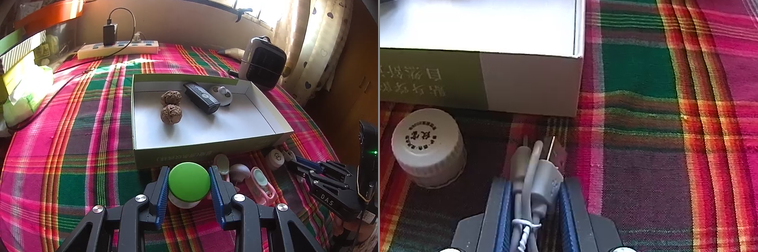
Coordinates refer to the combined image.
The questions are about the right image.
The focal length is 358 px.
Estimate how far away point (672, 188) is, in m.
0.131
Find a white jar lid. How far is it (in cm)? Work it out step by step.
Position in the image: (429, 148)
Edges: (415, 110), (443, 186)
Size in the image = √((443 − 415)² + (186 − 110)²) = 81 px
Actual size ≈ 3.1 cm
Distance = focal length × actual size / size in the image = 358 × 3.1 / 81 = 13.7 cm
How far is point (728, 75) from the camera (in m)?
0.169
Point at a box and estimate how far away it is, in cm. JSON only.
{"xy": [395, 73], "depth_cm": 14.2}
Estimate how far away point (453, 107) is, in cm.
15.9
